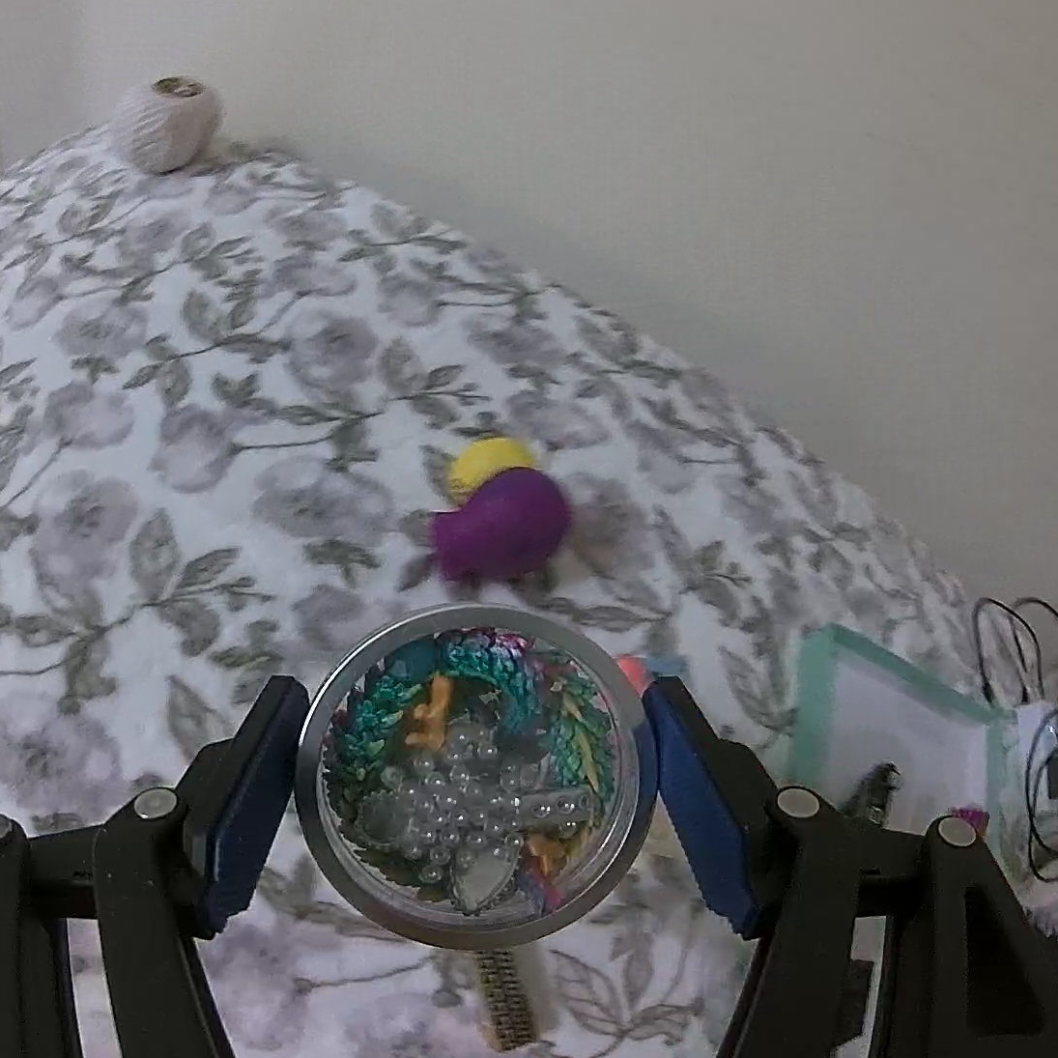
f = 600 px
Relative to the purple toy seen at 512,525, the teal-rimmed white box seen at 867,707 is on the right in the image.
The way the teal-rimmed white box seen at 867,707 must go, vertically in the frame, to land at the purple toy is up.
